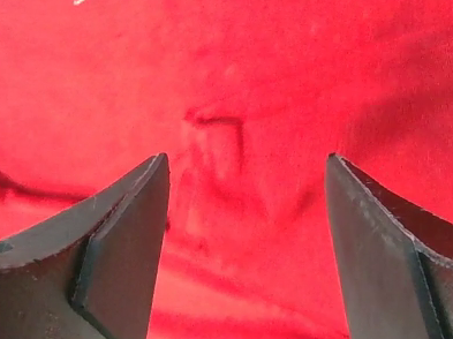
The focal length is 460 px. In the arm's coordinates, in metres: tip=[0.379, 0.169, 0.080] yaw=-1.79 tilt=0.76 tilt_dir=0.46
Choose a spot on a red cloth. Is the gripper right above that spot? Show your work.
Red cloth: at (249, 1)
Where the gripper would land: (323, 112)
Gap right in the picture ≈ -0.037 m
Gap up in the picture ≈ 0.047 m
Picture right, in the arm's axes = (cos(yaw), sin(yaw)) = (cos(-1.79), sin(-1.79)) = (-0.217, -0.976)
Picture up, in the arm's axes = (-sin(yaw), cos(yaw)) = (0.976, -0.217)
Move = gap right × picture right + gap up × picture up = -0.037 × (-0.217, -0.976) + 0.047 × (0.976, -0.217) = (0.054, 0.026) m
Goal = tip + move = (0.379, 0.169) + (0.054, 0.026) = (0.433, 0.195) m
Distance to move = √(0.054² + 0.026²) = 0.060 m
Lined up (within 0.02 m)? 0.060 ≥ 0.02, so no
